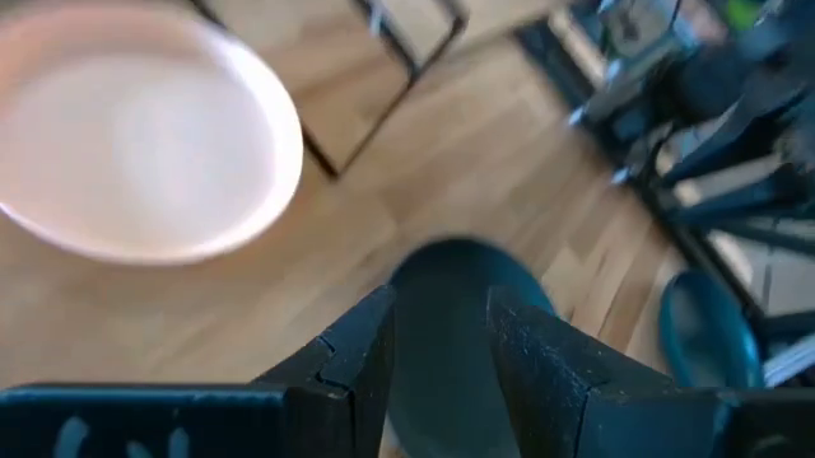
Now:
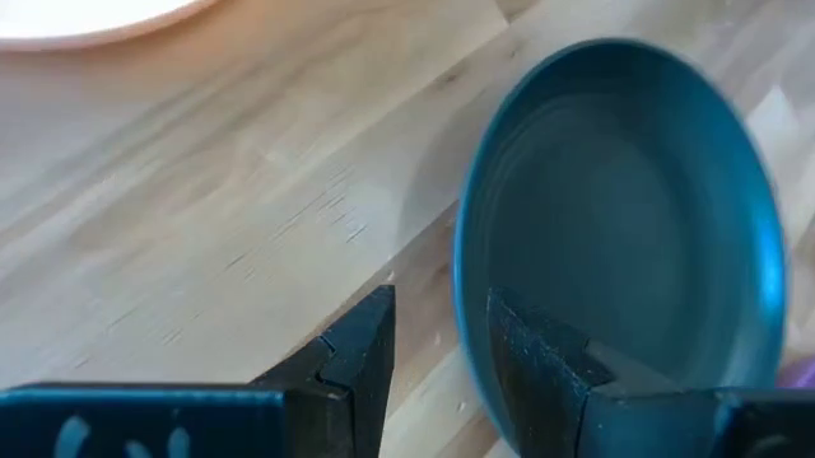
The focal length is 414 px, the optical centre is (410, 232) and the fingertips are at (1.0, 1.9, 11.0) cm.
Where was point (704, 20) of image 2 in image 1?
[513, 214]
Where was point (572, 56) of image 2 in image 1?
[429, 247]
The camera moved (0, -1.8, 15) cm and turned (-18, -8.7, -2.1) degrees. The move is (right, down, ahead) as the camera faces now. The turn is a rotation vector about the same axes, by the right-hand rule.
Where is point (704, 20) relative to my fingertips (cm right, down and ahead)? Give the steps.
Match in image 1: (513, 214)
Lens distortion: small
Without the rotation = (513, 214) rotated by (18, 8.7, 2.1) degrees = (596, 78)
Shift in x = 596 - 704 = -108 px
Pixels from centre = 596 - 410 = 186 px
Depth = (focal length * move right - pixels from centre * move ahead) / shift = (414 * 0 - 186 * 15) / (-108) = (0 - 2790) / (-108) = -2790 / (-108) = 25.8 cm
Right of the camera ≈ 18.6 cm
Down from the camera ≈ -13.4 cm
Offset = (right, down, depth) - fingertips = (18.6, -13.4, 25.8) - (1.0, 1.9, 11.0) = (17.6, -15.3, 14.8) cm
Between the fingers? no
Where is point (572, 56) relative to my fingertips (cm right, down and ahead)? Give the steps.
Match in image 1: (429, 247)
Lens distortion: small
Without the rotation = (429, 247) rotated by (18, 8.7, 2.1) degrees = (497, 115)
Shift in x = 497 - 572 = -75 px
Pixels from centre = 497 - 410 = 87 px
Depth = (focal length * move right - pixels from centre * move ahead) / shift = (414 * 0 - 87 * 15) / (-75) = (0 - 1305) / (-75) = -1305 / (-75) = 17.4 cm
Right of the camera = (x - centre x) * depth / focal length = (572 - 410) * 17.4 / 414 = 6.8 cm
Down from the camera = (y - centre y) * depth / focal length = (56 - 232) * 17.4 / 414 = -7.4 cm
Offset = (right, down, depth) - fingertips = (6.8, -7.4, 17.4) - (1.0, 1.9, 11.0) = (5.8, -9.3, 6.4) cm
Between the fingers? no
